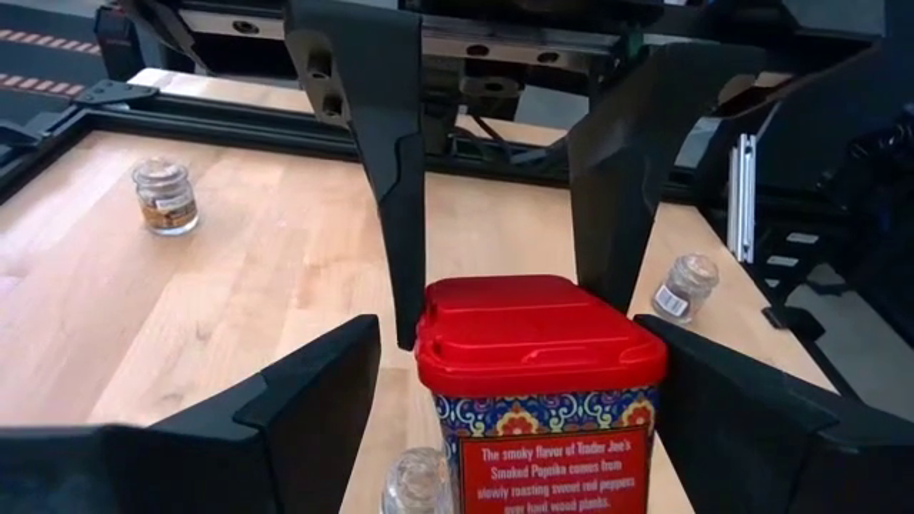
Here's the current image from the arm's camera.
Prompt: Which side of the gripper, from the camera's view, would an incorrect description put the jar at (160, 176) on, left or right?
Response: Right.

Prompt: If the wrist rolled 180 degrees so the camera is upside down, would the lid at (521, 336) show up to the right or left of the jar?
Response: Left.

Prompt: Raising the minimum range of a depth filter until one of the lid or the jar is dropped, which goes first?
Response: The lid.

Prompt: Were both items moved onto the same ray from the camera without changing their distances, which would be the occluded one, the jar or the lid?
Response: The jar.

